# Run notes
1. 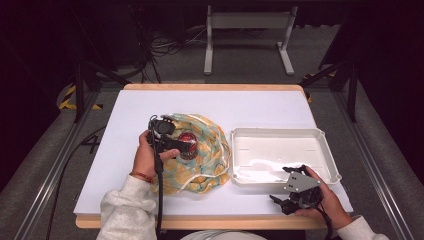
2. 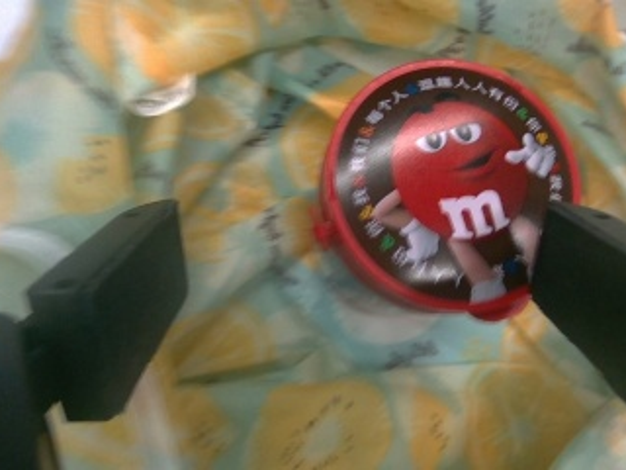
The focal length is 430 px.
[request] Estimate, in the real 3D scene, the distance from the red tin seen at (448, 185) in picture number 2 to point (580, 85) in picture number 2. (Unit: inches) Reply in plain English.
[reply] distance from the red tin seen at (448, 185) in picture number 2 to point (580, 85) in picture number 2 is roughly 4.5 inches
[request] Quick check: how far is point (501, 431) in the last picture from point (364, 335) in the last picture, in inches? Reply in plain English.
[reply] Straight-line distance, point (501, 431) in the last picture to point (364, 335) in the last picture: 2.5 inches.
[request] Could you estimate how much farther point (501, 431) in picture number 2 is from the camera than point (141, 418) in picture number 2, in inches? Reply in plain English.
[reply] Behind point (141, 418) in picture number 2, at a greater camera distance, sits point (501, 431) in picture number 2, by 2.2 inches.
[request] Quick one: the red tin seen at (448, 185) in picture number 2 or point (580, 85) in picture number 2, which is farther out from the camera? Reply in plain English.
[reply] Comparing point (580, 85) in picture number 2 with the red tin seen at (448, 185) in picture number 2, the object at greater depth is point (580, 85) in picture number 2.
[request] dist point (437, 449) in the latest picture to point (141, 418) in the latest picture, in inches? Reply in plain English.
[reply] Going straight from point (437, 449) in the latest picture to point (141, 418) in the latest picture covers 3.8 inches.
